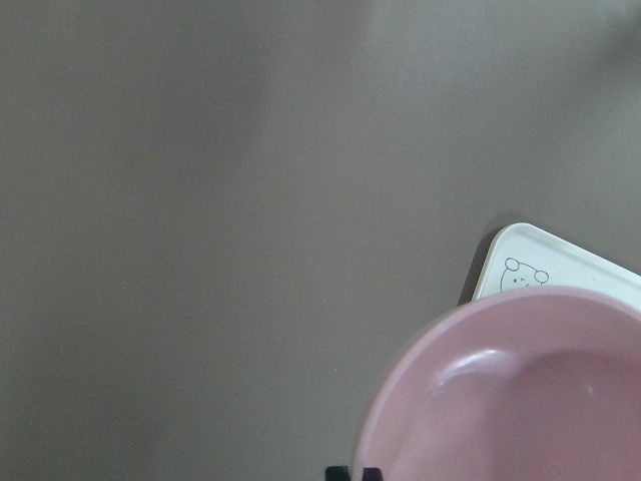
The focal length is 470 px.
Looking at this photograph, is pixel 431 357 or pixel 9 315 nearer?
pixel 431 357

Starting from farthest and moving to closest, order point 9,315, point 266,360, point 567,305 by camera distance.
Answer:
1. point 266,360
2. point 9,315
3. point 567,305

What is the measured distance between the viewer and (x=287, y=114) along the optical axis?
382mm

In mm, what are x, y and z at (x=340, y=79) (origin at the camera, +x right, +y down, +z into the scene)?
(16, -138, 394)

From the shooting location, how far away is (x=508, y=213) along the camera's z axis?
46.5 cm

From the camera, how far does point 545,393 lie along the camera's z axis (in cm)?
20.5

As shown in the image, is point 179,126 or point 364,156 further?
point 364,156

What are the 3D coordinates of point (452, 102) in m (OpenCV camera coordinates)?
(0.122, -0.130, 0.433)

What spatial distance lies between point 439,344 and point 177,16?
0.31m

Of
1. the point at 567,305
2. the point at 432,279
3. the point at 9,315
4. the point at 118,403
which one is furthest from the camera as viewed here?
the point at 432,279

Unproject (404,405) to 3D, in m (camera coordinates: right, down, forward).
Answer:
(0.034, 0.066, 0.191)

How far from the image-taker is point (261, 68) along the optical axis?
0.37 meters

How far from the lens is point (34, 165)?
325 millimetres

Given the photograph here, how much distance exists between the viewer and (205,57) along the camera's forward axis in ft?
1.17

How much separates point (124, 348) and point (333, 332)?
17.0cm

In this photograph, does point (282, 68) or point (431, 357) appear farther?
point (282, 68)

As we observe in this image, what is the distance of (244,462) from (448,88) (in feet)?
1.24

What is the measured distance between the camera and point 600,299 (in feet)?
0.60

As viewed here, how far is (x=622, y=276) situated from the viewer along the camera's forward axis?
0.52 meters

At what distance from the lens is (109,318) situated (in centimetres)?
34.9

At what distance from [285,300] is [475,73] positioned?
0.28 metres

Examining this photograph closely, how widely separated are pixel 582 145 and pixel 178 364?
0.45 metres

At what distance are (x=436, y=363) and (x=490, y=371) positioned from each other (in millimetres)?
28
